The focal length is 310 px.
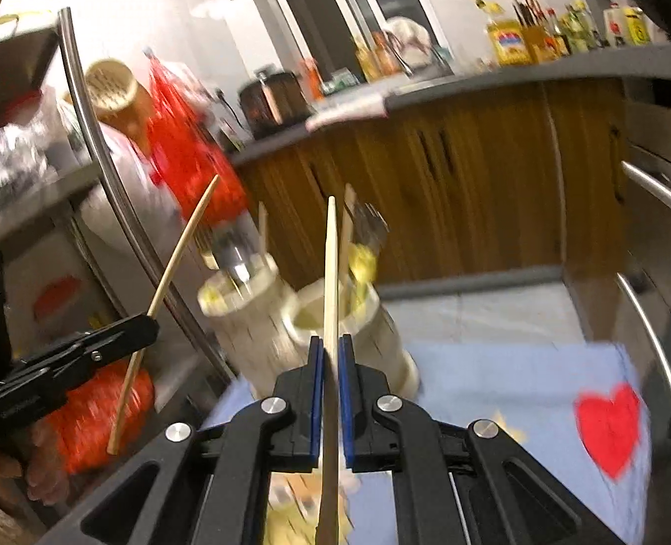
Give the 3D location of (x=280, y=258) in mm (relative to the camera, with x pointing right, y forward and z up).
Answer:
(-243, 1350, 61)

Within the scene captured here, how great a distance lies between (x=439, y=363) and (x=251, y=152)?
1.054 metres

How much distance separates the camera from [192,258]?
0.985m

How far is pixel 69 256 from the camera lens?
575mm

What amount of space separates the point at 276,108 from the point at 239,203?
438mm

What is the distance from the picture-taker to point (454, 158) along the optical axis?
87.3cm

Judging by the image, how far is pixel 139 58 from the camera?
2.456 ft

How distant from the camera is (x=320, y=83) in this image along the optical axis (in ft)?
4.733

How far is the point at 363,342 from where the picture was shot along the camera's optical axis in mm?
225

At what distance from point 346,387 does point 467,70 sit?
1.389m

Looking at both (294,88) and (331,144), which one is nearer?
(331,144)

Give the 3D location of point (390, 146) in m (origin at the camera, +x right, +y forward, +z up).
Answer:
(0.179, 0.925, 0.411)

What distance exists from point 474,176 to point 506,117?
0.757 ft

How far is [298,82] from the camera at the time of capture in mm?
1101

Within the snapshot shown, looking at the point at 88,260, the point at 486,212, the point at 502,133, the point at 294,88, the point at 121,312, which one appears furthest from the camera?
the point at 294,88

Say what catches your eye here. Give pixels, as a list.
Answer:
- cream holders (345, 323)

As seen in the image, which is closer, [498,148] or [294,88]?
[498,148]

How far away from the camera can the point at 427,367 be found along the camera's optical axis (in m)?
0.295
